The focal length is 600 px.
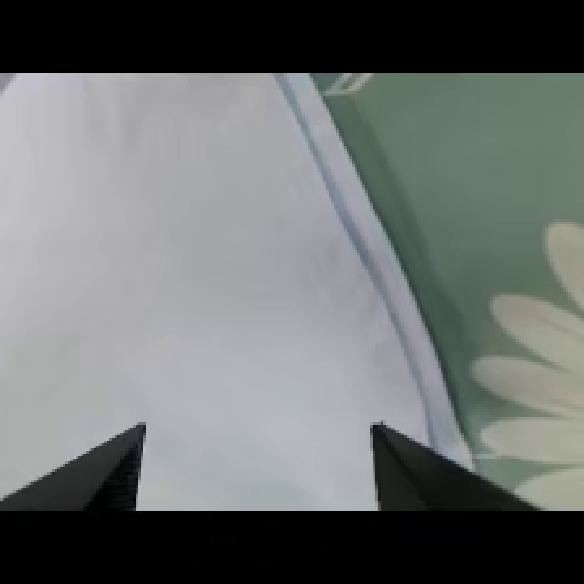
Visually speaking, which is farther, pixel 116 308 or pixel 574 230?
pixel 116 308

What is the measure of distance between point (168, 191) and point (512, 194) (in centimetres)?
11.9

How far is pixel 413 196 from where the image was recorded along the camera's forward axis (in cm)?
16.3

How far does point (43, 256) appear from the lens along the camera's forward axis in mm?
285

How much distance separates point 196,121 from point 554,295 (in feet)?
0.40

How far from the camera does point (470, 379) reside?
17.5cm

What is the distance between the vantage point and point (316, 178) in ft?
0.59

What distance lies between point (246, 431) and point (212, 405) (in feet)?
0.06

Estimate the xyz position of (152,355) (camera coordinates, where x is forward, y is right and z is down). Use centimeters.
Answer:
(26.5, -4.5, 1.4)

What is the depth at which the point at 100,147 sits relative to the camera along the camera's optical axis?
230 millimetres

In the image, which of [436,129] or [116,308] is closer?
[436,129]

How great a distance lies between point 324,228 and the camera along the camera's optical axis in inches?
7.25

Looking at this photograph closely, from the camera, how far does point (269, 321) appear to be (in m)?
0.21

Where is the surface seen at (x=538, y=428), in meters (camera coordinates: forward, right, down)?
(0.169, 0.080, 0.030)

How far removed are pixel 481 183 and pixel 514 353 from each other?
1.86 inches

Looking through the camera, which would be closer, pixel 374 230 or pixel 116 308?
pixel 374 230

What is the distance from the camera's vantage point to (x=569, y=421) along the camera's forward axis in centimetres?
16.2

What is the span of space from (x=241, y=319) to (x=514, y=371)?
0.317 ft

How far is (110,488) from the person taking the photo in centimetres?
15.9

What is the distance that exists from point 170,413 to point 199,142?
127 millimetres

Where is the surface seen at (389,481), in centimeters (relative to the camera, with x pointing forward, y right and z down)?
(17.7, 4.0, 4.7)
